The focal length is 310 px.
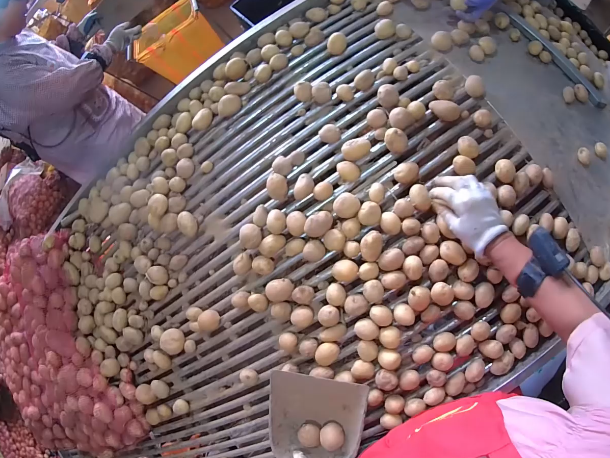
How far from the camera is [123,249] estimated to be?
2.055ft

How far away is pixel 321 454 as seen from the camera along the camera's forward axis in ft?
1.604

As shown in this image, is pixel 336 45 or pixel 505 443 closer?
pixel 505 443

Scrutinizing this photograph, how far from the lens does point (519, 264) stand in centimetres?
35.1

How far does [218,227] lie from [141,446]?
65.7cm

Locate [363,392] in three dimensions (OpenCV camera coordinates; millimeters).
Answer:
(96, 265, 451)

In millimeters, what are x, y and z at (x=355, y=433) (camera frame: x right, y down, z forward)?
(90, 357, 458)

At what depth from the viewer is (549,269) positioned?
1.009 feet

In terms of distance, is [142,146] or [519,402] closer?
[519,402]

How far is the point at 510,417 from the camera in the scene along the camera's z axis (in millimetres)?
217

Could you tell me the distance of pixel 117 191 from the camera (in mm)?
645

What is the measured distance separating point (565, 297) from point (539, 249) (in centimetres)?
7.5

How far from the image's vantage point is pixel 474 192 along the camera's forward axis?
407 millimetres

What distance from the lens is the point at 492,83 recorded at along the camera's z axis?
48.9cm

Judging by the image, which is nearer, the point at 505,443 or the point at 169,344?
the point at 505,443

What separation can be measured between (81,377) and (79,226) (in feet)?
1.270

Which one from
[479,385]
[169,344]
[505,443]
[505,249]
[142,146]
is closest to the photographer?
[505,443]

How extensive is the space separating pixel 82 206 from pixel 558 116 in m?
1.112

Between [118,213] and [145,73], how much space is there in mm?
1324

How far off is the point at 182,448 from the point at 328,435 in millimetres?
396

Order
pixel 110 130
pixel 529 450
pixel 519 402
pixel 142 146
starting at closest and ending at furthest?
pixel 529 450, pixel 519 402, pixel 142 146, pixel 110 130

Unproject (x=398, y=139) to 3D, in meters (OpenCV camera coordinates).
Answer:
(0.166, -0.158, 0.521)

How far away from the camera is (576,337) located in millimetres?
244
